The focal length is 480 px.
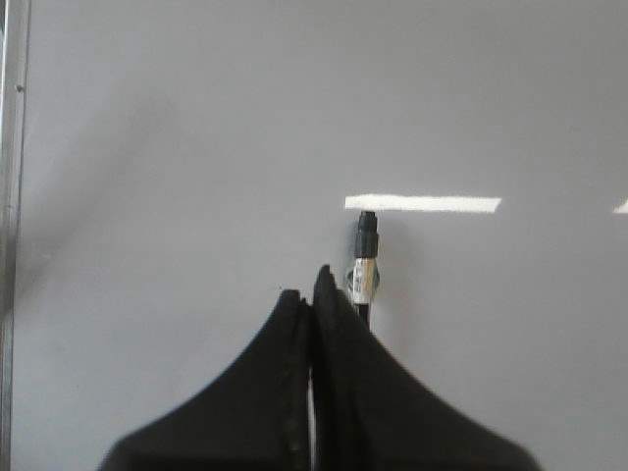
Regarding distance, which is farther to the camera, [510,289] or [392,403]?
[510,289]

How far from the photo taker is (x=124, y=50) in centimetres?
43.9

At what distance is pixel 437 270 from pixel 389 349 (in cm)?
8.2

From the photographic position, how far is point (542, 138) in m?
0.431

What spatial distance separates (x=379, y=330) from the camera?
1.403 ft

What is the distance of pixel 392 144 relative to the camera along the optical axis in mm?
432

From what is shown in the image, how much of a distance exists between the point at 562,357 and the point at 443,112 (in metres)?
0.240

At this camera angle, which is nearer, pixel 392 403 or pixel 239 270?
pixel 392 403

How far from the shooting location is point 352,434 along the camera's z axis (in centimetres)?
6.8

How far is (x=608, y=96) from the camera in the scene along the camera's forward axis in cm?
43.2

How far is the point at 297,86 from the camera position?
43.5 centimetres

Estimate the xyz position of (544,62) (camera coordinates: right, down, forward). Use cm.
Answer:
(20.5, -13.5, 43.3)

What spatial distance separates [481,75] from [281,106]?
0.181 meters

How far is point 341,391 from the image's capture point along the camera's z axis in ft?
0.257

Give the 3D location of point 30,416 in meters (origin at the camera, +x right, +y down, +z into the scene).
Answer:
(-0.251, 0.179, 0.428)

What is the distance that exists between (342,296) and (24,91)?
0.439 metres

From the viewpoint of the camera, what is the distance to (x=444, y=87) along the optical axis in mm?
433

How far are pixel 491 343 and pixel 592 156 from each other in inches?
7.42

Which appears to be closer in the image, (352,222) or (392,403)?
(392,403)

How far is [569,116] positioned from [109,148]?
1.354 feet

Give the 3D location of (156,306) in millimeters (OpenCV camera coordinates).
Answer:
(-141, 83, 430)
